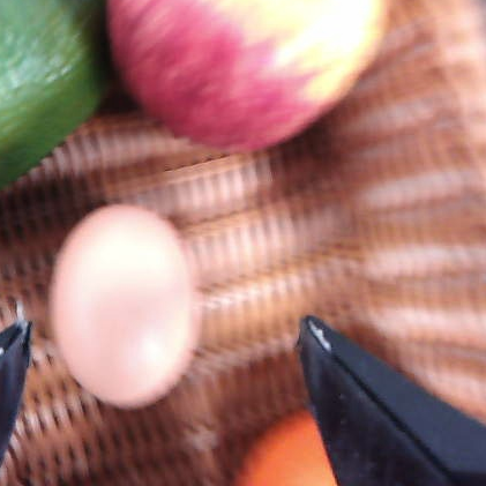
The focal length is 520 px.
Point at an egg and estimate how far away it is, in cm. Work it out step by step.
Position in the image: (124, 304)
Edge pixels: (126, 204), (126, 408)
Span in the image = 408 - 204 = 204 px
Real span: about 5.9 cm
Depth = focal length * real span / span in the image = 520 * 5.9 / 204 = 15.0 cm
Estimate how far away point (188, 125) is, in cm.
13.7
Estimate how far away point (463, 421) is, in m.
0.081
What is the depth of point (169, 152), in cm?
18.4
